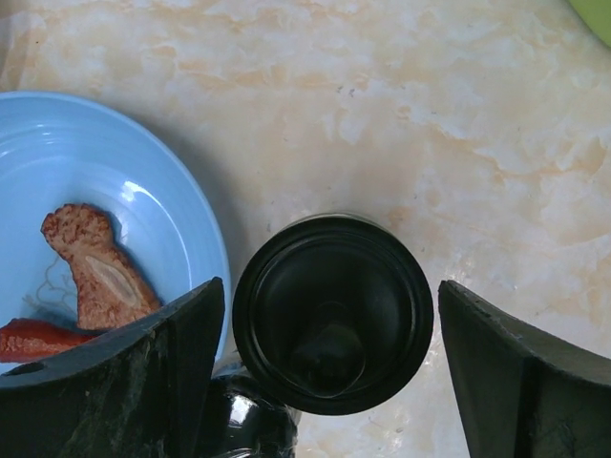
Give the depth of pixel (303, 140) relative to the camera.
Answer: 0.231m
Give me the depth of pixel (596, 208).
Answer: 0.217m
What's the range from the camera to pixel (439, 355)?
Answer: 0.230m
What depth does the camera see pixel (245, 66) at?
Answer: 0.233m
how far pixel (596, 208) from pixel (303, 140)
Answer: 0.169m
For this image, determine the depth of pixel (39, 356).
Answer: 0.228m
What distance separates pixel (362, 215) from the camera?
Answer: 0.230m
